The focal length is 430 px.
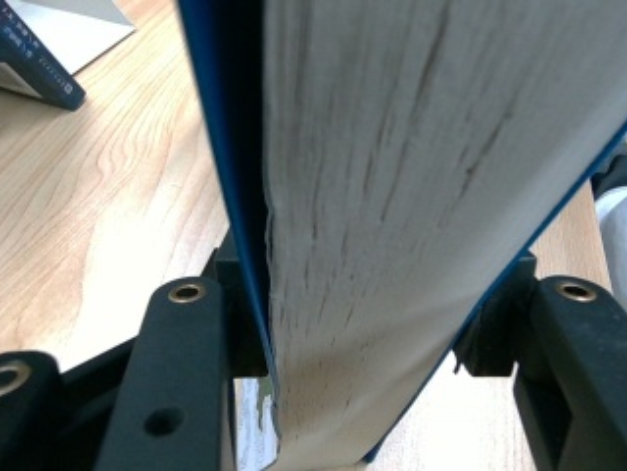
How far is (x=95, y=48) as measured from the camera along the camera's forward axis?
1.050ft

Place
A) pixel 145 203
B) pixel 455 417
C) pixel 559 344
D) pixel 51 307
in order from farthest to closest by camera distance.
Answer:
pixel 145 203 > pixel 51 307 > pixel 455 417 > pixel 559 344

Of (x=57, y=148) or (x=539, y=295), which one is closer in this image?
(x=539, y=295)

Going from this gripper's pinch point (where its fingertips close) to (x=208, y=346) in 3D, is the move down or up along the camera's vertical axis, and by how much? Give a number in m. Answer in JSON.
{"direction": "down", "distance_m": 0.021}

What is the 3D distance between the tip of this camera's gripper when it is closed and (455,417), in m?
0.107

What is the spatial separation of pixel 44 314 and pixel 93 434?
5.83 inches

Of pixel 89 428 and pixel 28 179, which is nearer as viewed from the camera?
pixel 89 428

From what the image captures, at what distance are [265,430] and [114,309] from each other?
0.283 ft

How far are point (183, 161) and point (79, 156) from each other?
0.194 feet

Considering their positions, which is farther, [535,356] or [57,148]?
[57,148]

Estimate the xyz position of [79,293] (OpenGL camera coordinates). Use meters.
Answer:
(-0.104, -0.026, -0.193)

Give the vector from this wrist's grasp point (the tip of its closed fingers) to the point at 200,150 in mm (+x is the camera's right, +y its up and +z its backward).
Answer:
(-76, 47, -151)

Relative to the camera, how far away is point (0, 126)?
10.31 inches

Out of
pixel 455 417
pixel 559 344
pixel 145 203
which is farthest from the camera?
pixel 145 203

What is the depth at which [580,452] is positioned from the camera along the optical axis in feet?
0.178

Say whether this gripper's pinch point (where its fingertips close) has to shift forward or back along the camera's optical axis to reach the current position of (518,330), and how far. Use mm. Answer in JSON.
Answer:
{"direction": "back", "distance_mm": 27}

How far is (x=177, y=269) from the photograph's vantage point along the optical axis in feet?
0.665

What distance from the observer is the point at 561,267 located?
0.703ft

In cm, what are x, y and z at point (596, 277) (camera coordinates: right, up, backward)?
(14.5, -2.2, -21.1)

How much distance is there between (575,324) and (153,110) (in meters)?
0.277

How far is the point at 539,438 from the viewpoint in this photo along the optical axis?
0.066 metres

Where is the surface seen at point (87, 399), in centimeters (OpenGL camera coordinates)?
(-3.5, -2.5, -6.6)

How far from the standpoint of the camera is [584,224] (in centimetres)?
23.5

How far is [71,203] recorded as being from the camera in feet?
0.743

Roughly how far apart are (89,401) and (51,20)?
1.246ft

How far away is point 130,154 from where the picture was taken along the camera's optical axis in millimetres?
253

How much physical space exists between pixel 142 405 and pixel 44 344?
0.510 ft
